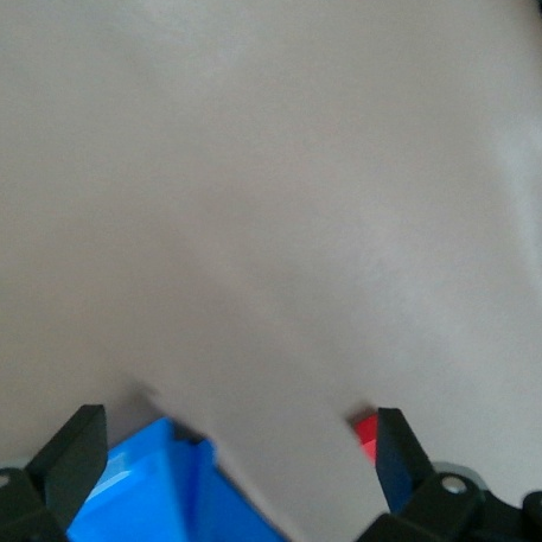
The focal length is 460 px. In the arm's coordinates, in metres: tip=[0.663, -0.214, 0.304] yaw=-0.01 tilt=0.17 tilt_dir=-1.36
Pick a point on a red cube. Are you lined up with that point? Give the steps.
Red cube: at (362, 432)
Spot straight below the gripper: (245, 248)
Offset right in the image: about 0.127 m
Offset up in the image: about -0.221 m
Image right, in the arm's axes = (cos(yaw), sin(yaw)) = (cos(-0.01), sin(-0.01)) = (1.000, -0.010)
Image up, in the arm's axes = (-sin(yaw), cos(yaw)) = (0.010, 1.000)
Move = offset right * image right + offset up * image up = 0.127 * (1.000, -0.010) + (-0.221) * (0.010, 1.000) = (0.125, -0.222) m
Goal = tip + move = (0.663, -0.214) + (0.125, -0.222) = (0.788, -0.436) m
Distance to move = sqrt(0.125^2 + (-0.222)^2) = 0.255 m
Lined up (within 0.02 m)? 0.255 >= 0.02, so no
